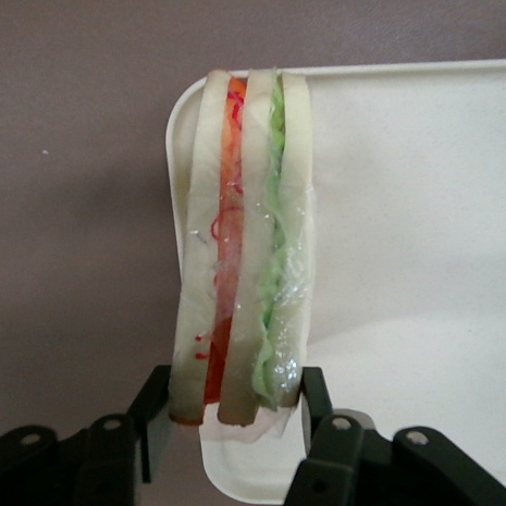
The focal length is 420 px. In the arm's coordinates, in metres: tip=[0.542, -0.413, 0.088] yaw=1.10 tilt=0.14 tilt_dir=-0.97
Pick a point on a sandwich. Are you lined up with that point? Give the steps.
Sandwich: at (241, 256)
Spot straight below the gripper: (240, 385)
Gap right in the image ≈ 0.002 m
Gap up in the image ≈ 0.055 m
Image right, in the arm's axes = (cos(yaw), sin(yaw)) = (cos(1.10), sin(1.10)) = (0.454, 0.891)
Image up, in the arm's axes = (-sin(yaw), cos(yaw)) = (-0.891, 0.454)
Move = gap right · image right + gap up · image up = 0.002 · (0.454, 0.891) + 0.055 · (-0.891, 0.454) = (-0.048, 0.027) m
New position = tip + move = (0.542, -0.413) + (-0.048, 0.027) = (0.494, -0.386) m
Distance to move = √((-0.048)² + 0.027²) = 0.055 m
Lined up (within 0.02 m)? 0.055 ≥ 0.02, so no
